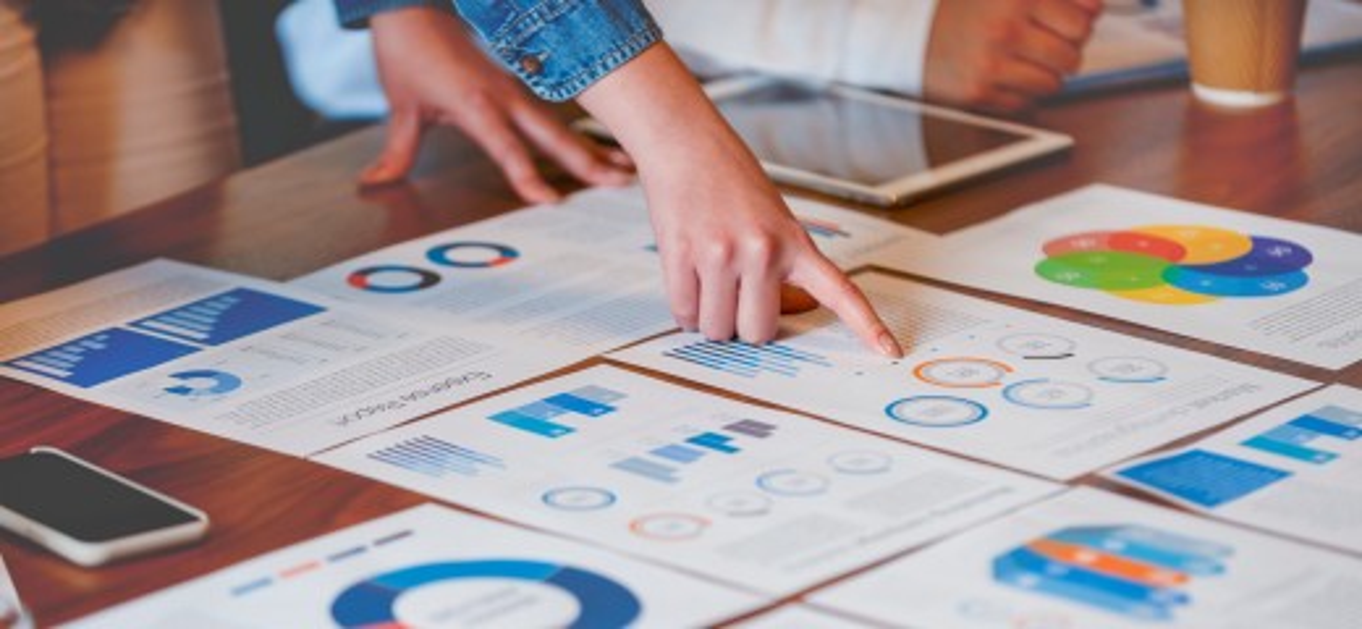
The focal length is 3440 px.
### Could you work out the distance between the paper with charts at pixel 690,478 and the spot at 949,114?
0.67 m.

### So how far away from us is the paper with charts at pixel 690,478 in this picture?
1.66 m.

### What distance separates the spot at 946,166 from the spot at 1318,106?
0.30 m.

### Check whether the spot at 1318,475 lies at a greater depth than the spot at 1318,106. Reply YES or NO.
NO.

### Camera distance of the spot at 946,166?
2.14 m.

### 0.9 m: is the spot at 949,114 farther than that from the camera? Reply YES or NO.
YES.

